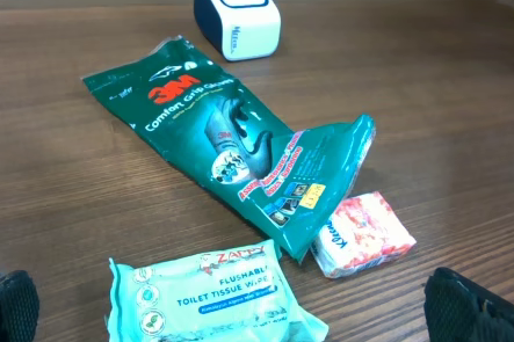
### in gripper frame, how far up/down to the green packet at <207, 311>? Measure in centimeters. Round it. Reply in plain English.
You'd move 11 centimetres down.

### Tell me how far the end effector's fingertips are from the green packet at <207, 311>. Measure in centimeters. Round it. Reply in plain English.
About 14 centimetres straight-line.

